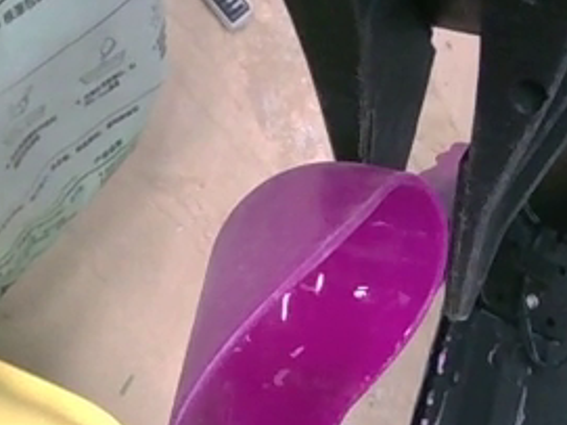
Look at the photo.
1. the depth at pixel (109, 382) in inches? Number only.
19.1
2. the depth at pixel (11, 392) in inches? Number only.
14.4
3. the depth at pixel (107, 118) in inches? Number only.
16.3
4. the depth at pixel (488, 84) in inches? Number only.
8.1
5. the depth at pixel (478, 243) in inches? Number only.
9.2
6. the depth at pixel (505, 128) in inches? Number only.
8.3
